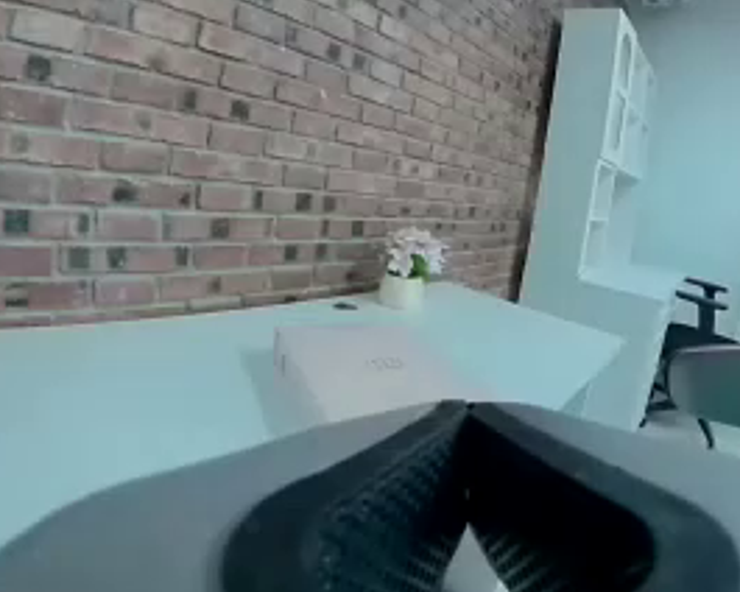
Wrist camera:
Input: Is the camera closer to the point at (738, 43) than to the point at (280, 350)?
Output: No.
Input: what depth is the point at (643, 65) at
Report lengths in m.
Output: 1.68 m.
Input: For this image, is the folder at (347, 370) less than 0.25 m away from the camera?
Output: No.
Input: Camera distance of the point at (372, 233)? Report lengths in m.
Output: 1.13 m.
